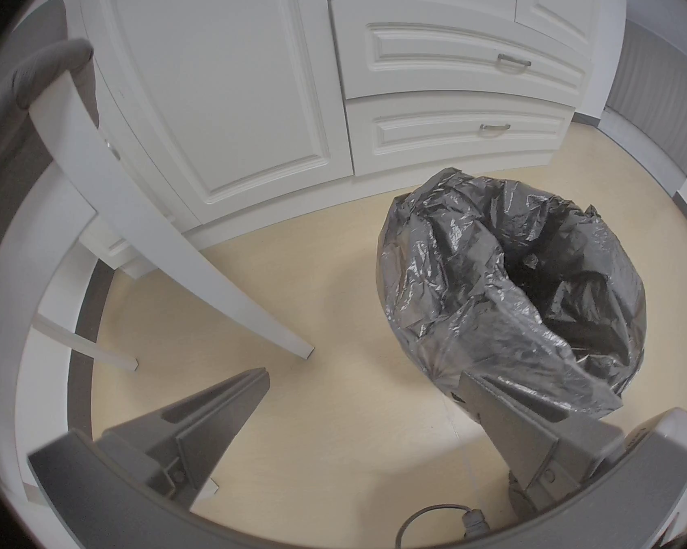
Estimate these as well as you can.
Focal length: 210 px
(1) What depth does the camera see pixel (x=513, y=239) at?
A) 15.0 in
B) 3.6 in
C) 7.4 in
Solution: C
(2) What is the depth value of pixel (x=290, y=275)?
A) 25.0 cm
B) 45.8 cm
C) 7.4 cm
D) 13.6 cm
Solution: B
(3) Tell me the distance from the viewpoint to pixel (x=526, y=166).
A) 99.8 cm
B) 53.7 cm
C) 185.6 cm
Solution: B
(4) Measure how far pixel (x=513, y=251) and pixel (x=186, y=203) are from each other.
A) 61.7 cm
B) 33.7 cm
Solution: A
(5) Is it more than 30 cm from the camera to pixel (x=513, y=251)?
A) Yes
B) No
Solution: B
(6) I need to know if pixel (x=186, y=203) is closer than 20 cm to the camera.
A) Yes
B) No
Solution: B
